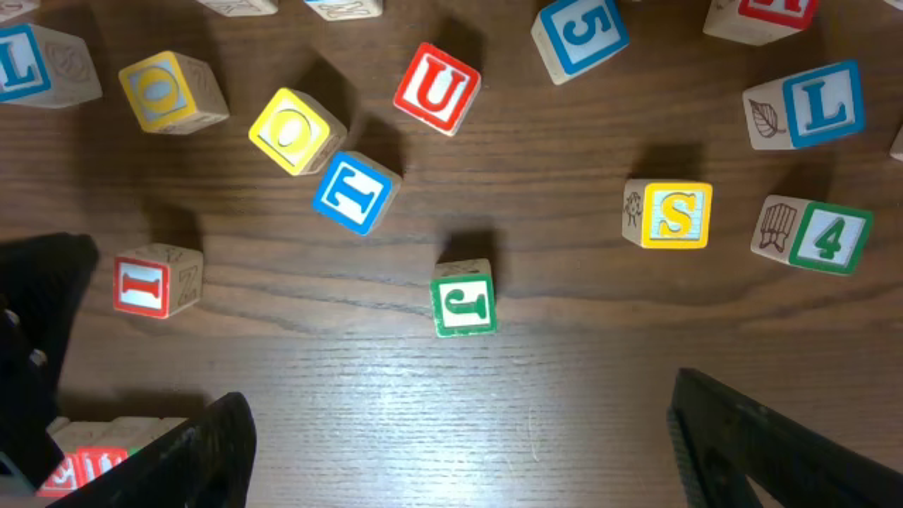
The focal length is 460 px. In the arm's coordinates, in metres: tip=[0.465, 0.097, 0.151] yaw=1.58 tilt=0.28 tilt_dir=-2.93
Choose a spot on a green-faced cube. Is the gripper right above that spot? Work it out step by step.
Green-faced cube: at (462, 289)
Where the gripper would land: (463, 283)
Gap right in the picture ≈ 0.000 m
Gap up in the picture ≈ -0.003 m
Picture right, in the arm's axes = (cos(yaw), sin(yaw)) = (cos(1.58), sin(1.58)) = (-0.009, 1.000)
Picture up, in the arm's axes = (-sin(yaw), cos(yaw)) = (-1.000, -0.009)
Move = gap right × picture right + gap up × picture up = 0.000 × (-0.009, 1.000) + (-0.003) × (-1.000, -0.009) = (0.003, 0.000) m
Goal = tip + move = (0.465, 0.097) + (0.003, 0.000) = (0.468, 0.097) m
Length of the move = √(0.003² + 0.000²) = 0.003 m
Lined up (within 0.02 m)? 0.003 < 0.02, so yes
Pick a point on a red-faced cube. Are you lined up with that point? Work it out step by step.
Red-faced cube: at (440, 85)
Where the gripper would land: (463, 283)
Gap right in the picture ≈ -0.010 m
Gap up in the picture ≈ 0.091 m
Picture right, in the arm's axes = (cos(yaw), sin(yaw)) = (cos(1.58), sin(1.58)) = (-0.009, 1.000)
Picture up, in the arm's axes = (-sin(yaw), cos(yaw)) = (-1.000, -0.009)
Move = gap right × picture right + gap up × picture up = -0.010 × (-0.009, 1.000) + 0.091 × (-1.000, -0.009) = (-0.091, -0.011) m
Goal = tip + move = (0.465, 0.097) + (-0.091, -0.011) = (0.374, 0.086) m
Length of the move = √((-0.091)² + (-0.011)²) = 0.092 m
Lined up (within 0.02 m)? 0.092 ≥ 0.02, so no
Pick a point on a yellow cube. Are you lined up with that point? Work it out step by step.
Yellow cube: at (177, 100)
Where the gripper would land: (463, 283)
Gap right in the picture ≈ -0.133 m
Gap up in the picture ≈ 0.085 m
Picture right, in the arm's axes = (cos(yaw), sin(yaw)) = (cos(1.58), sin(1.58)) = (-0.009, 1.000)
Picture up, in the arm's axes = (-sin(yaw), cos(yaw)) = (-1.000, -0.009)
Move = gap right × picture right + gap up × picture up = -0.133 × (-0.009, 1.000) + 0.085 × (-1.000, -0.009) = (-0.084, -0.134) m
Goal = tip + move = (0.465, 0.097) + (-0.084, -0.134) = (0.381, -0.037) m
Length of the move = √((-0.084)² + (-0.134)²) = 0.158 m
Lined up (within 0.02 m)? 0.158 ≥ 0.02, so no
